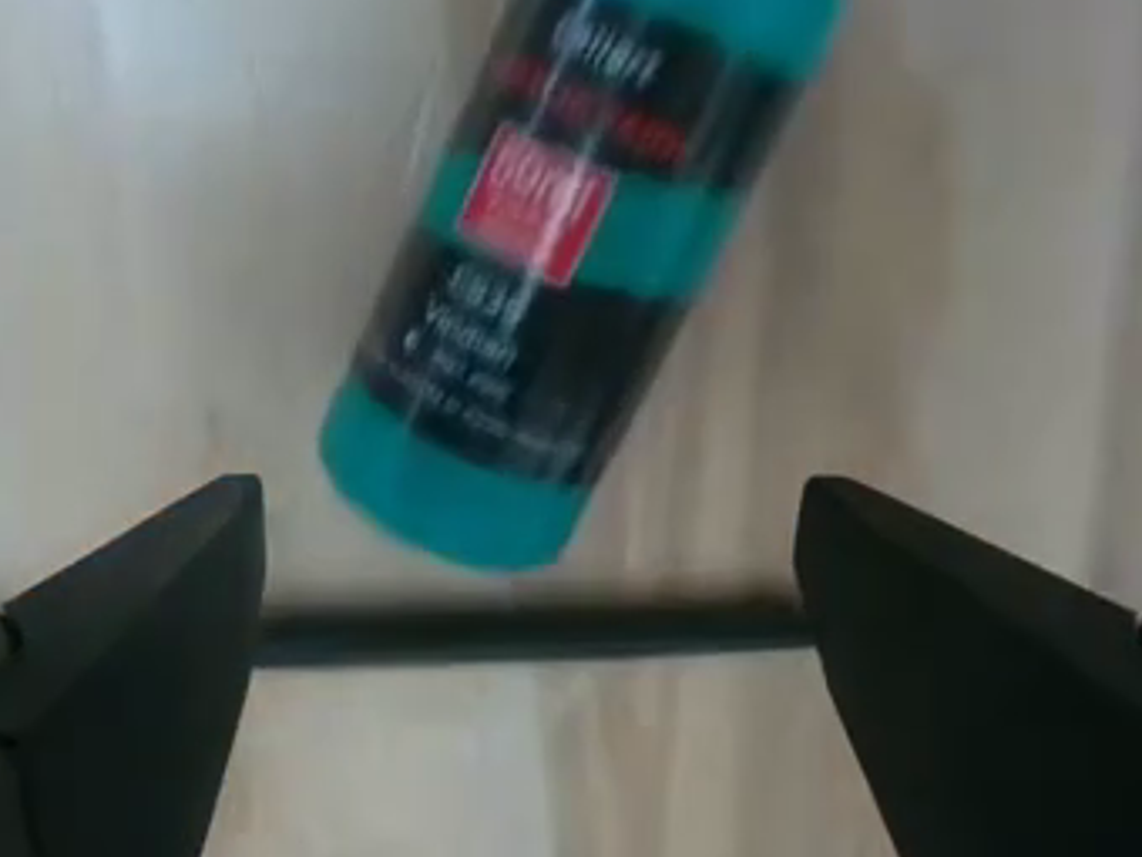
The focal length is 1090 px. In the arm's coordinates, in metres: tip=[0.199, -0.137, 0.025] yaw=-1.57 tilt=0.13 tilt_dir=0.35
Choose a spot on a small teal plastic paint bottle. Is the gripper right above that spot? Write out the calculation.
Small teal plastic paint bottle: at (586, 253)
Spot straight below the gripper: (554, 475)
Offset right in the image ≈ 0.003 m
Offset up in the image ≈ 0.024 m
Image right, in the arm's axes = (cos(yaw), sin(yaw)) = (cos(-1.57), sin(-1.57)) = (0.001, -1.000)
Image up, in the arm's axes = (-sin(yaw), cos(yaw)) = (1.000, 0.001)
Move = offset right × image right + offset up × image up = 0.003 × (0.001, -1.000) + 0.024 × (1.000, 0.001) = (0.024, -0.003) m
New position = tip + move = (0.199, -0.137) + (0.024, -0.003) = (0.223, -0.140) m
Distance to move = √(0.024² + (-0.003)²) = 0.024 m
Lined up (within 0.02 m)? 0.024 ≥ 0.02, so no
